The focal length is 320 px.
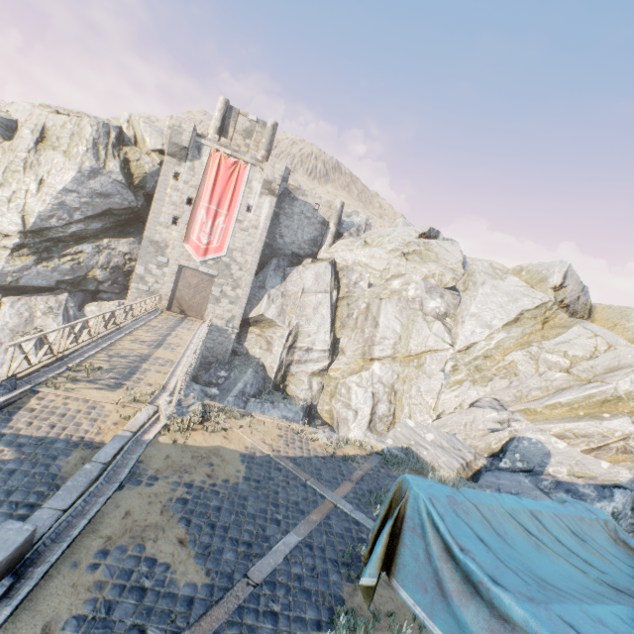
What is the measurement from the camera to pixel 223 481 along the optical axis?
7.57m

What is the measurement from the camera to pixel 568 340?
64.0 ft

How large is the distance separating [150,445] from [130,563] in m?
3.42

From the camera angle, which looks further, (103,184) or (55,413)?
(103,184)

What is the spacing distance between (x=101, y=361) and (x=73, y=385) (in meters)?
2.92

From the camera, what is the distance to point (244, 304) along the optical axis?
27.7 meters

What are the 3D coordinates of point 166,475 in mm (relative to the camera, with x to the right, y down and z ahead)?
(-3399, 3601, 7180)

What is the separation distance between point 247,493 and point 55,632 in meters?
3.87

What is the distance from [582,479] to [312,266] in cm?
2355

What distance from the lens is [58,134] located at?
2439 cm

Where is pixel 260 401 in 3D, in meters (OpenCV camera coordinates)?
(-4.41, 6.55, 24.52)

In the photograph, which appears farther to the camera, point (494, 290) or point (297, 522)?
point (494, 290)

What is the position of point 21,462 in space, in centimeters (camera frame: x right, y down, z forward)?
(-636, 312, 682)

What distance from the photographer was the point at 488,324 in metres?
21.3

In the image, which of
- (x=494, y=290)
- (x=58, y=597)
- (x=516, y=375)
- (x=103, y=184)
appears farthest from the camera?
(x=103, y=184)

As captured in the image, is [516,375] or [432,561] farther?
[516,375]

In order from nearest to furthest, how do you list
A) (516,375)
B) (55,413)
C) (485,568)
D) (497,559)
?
(485,568) → (497,559) → (55,413) → (516,375)

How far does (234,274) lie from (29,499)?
22267mm

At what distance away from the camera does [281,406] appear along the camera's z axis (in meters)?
24.2

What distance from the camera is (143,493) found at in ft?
21.2

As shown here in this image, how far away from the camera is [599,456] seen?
13109mm

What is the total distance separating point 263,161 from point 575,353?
2616 cm

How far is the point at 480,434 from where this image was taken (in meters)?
15.1
